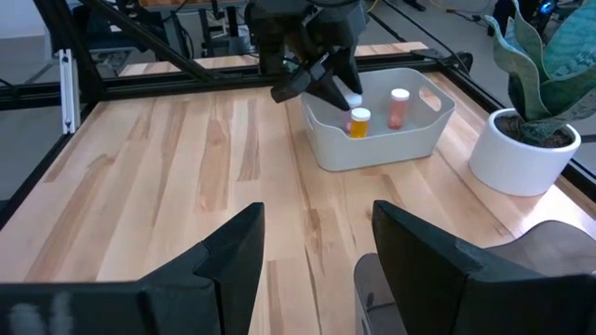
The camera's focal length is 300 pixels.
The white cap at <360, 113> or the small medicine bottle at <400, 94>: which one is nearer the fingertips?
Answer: The white cap
